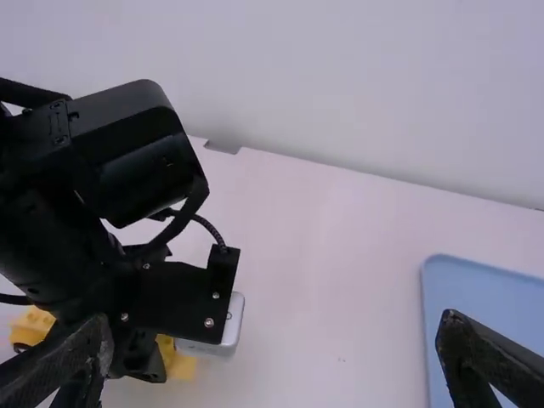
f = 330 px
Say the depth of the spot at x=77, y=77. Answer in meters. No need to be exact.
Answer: Approx. 0.65m.
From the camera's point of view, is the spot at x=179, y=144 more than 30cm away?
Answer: No.
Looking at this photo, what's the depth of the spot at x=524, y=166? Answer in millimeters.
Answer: Approx. 537mm.
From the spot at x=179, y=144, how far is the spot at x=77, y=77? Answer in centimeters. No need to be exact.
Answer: Approx. 63cm.
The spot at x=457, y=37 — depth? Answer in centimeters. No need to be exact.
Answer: Approx. 45cm.
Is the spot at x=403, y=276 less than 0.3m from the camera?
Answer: No.
